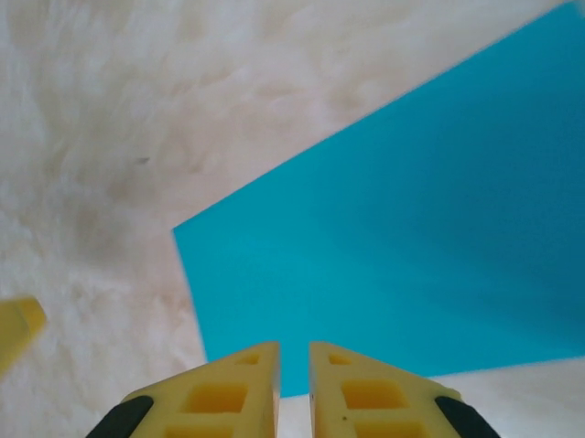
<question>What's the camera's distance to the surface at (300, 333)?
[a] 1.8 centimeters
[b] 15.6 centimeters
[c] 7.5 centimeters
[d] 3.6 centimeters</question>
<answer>[b]</answer>
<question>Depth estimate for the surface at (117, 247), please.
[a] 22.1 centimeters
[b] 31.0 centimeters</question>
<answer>[a]</answer>
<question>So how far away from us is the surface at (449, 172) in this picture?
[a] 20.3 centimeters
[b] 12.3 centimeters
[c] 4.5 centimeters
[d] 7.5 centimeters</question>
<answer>[b]</answer>
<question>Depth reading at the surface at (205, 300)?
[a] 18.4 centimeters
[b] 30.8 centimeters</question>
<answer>[a]</answer>
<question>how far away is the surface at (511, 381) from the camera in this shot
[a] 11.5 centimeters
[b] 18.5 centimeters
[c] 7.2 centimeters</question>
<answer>[a]</answer>
